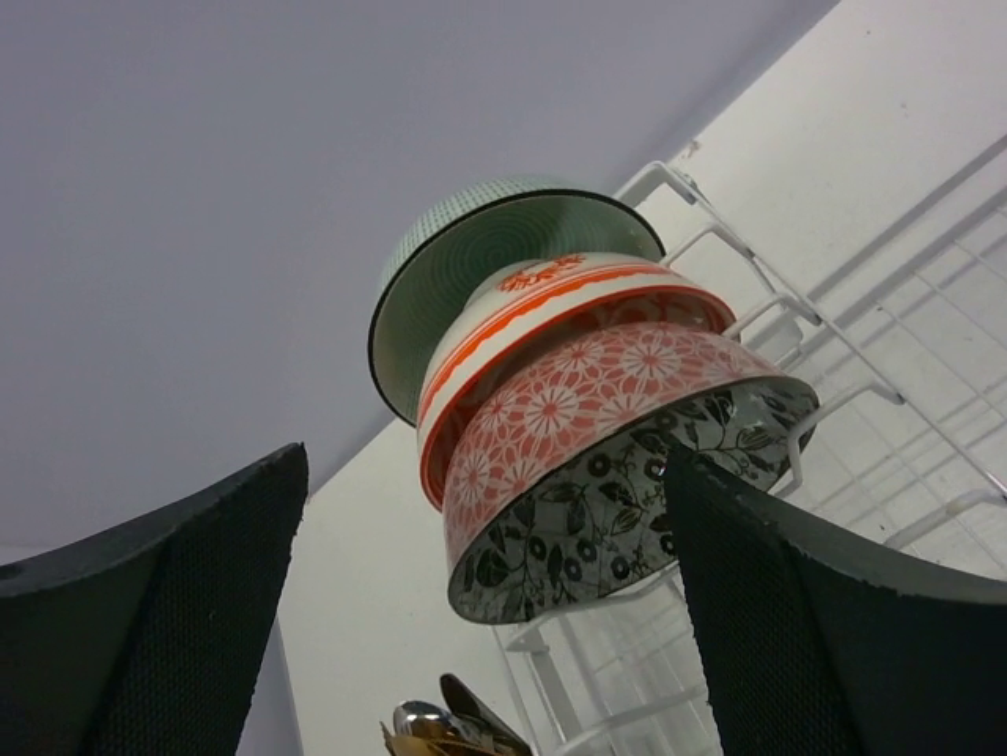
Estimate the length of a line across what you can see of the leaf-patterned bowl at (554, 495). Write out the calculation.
Physical span ≈ 9.3 cm
Edge pixels: (450, 574), (748, 351)
Apparent span = √((748 − 450)² + (574 − 351)²) = 372 px
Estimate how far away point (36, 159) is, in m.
0.37
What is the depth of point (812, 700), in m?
0.07
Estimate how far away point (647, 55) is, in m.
0.49
